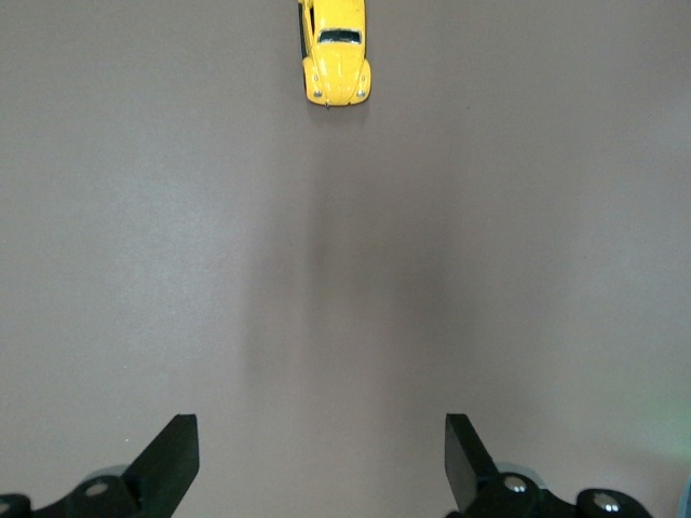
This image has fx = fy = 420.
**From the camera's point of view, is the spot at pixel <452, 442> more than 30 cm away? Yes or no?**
no

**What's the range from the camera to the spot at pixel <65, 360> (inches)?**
11.6 in

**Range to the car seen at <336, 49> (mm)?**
279 mm

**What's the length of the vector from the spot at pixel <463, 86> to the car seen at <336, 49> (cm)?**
11.5 cm

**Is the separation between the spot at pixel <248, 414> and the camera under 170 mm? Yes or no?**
no

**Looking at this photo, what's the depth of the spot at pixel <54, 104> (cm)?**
27.8 cm

